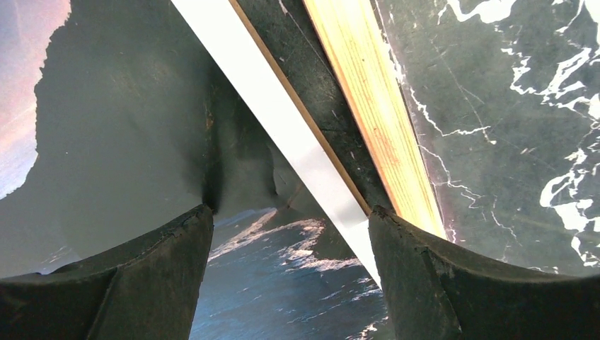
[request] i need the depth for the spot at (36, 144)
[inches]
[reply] I'd say 5.0 inches.
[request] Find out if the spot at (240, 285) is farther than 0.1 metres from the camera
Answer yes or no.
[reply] yes
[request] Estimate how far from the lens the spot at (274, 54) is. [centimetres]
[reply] Maybe 11.5 centimetres.
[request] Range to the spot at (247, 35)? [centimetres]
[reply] 10.7 centimetres or so.
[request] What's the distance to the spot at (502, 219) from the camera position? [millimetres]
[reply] Looks like 169 millimetres.
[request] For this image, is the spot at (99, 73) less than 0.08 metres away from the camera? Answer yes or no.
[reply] no
